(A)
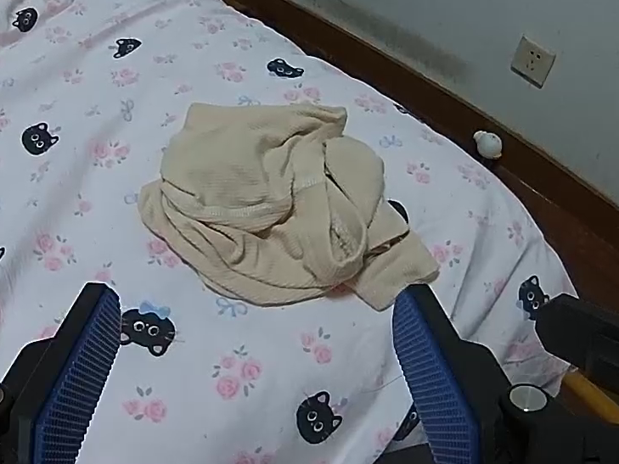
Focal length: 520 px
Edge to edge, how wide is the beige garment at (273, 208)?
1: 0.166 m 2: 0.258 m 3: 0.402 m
1: 0.166 m
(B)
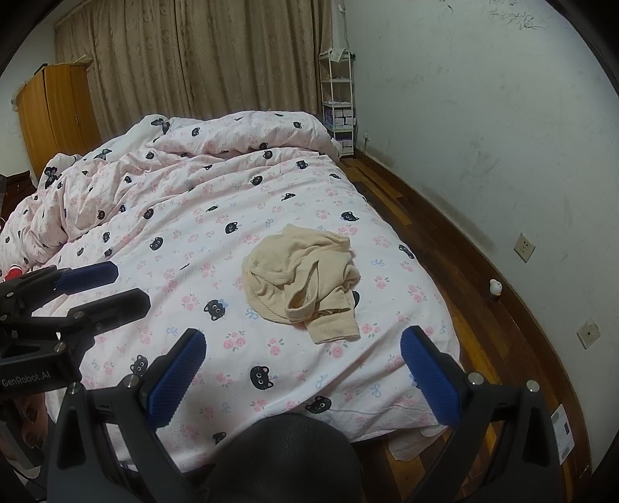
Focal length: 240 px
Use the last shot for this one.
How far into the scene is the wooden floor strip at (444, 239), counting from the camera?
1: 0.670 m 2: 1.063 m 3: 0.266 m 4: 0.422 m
2: 1.063 m
